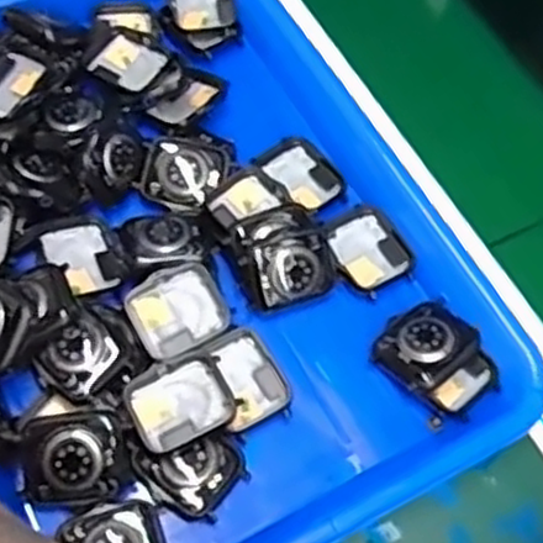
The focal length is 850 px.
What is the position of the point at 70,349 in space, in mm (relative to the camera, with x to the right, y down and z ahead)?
(-87, 34, 370)

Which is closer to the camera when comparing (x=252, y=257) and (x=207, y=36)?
(x=252, y=257)

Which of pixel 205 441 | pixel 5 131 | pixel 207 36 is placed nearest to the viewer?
pixel 205 441

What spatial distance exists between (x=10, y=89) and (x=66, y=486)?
7.68 inches

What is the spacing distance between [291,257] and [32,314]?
0.396 ft

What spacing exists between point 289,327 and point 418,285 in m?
0.068

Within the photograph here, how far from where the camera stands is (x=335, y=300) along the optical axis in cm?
41.7

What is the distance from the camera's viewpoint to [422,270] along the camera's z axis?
42.5cm

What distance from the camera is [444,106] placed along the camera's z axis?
1.048 m

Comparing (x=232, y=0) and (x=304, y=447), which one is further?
(x=232, y=0)

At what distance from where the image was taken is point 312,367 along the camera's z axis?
406 mm

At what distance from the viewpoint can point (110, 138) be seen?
413mm

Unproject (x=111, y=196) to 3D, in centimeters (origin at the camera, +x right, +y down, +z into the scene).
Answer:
(-8.0, -3.7, 42.1)

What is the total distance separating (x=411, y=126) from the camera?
1.074 meters

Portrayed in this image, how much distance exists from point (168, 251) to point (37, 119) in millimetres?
94

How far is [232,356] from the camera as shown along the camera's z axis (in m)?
0.392

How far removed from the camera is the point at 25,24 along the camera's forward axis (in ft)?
1.416

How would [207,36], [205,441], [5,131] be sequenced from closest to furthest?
[205,441]
[5,131]
[207,36]

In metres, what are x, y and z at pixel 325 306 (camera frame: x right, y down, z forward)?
(0.026, 0.017, 0.416)

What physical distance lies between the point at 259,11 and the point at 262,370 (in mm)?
219

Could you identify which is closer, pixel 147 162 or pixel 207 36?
pixel 147 162

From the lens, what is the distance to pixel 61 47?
43.6 cm

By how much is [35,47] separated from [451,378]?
26.3cm
